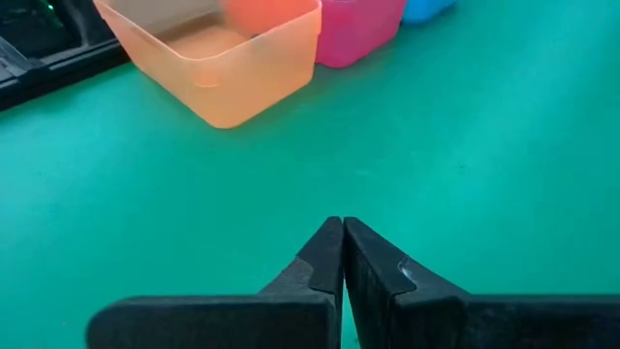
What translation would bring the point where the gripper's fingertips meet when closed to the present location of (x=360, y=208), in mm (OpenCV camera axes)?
(24, 6, 119)

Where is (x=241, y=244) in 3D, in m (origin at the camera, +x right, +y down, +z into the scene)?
(-0.049, 0.048, 0.214)

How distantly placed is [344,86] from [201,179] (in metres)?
0.175

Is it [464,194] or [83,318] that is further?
[464,194]

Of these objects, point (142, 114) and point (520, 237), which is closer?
point (520, 237)

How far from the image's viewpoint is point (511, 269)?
195 millimetres

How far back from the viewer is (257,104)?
11.45 inches

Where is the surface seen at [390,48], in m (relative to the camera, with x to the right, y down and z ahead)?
(0.094, -0.153, 0.381)

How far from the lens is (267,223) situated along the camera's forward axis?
0.224 m

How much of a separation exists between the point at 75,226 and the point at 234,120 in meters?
0.147

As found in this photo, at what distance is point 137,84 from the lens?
34.6 cm

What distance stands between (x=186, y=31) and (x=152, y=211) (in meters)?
0.270

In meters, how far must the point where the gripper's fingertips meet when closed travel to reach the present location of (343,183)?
0.136

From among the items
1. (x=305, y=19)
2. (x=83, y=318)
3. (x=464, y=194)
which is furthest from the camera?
(x=305, y=19)

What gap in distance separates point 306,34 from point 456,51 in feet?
0.672

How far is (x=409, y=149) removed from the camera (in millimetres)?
268

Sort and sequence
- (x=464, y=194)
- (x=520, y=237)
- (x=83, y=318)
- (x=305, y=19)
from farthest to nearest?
(x=305, y=19) > (x=464, y=194) > (x=520, y=237) > (x=83, y=318)

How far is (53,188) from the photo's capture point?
0.826 ft

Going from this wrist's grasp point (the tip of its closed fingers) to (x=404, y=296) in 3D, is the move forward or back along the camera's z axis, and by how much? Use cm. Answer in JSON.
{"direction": "back", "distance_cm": 5.3}

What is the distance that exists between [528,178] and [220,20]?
38.9 cm

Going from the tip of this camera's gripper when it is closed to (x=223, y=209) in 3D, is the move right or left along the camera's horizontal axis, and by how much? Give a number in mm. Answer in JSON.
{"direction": "left", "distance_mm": 77}

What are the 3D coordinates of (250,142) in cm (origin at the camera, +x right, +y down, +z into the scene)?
(-5.6, -2.9, 27.9)

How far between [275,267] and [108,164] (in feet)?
0.592

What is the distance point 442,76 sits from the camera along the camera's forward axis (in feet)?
1.119

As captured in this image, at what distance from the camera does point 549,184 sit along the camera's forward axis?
241mm

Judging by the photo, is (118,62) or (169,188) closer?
(169,188)

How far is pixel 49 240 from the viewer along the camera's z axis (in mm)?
221
